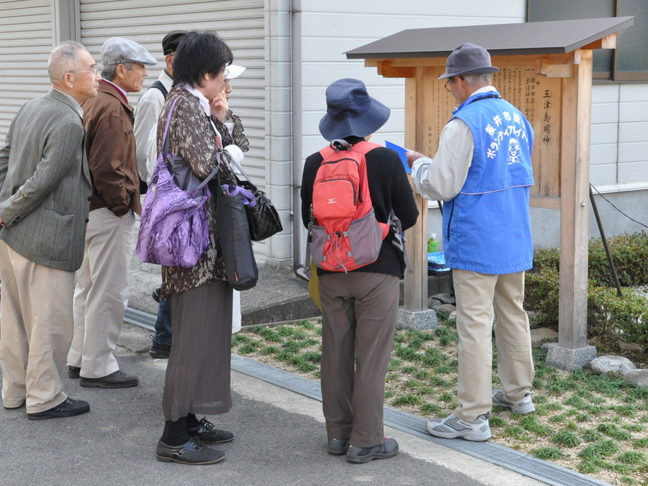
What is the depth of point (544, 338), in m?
6.422
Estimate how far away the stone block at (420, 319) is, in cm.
660.2
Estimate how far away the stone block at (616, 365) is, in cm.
560.2
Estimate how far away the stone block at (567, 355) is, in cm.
571.1
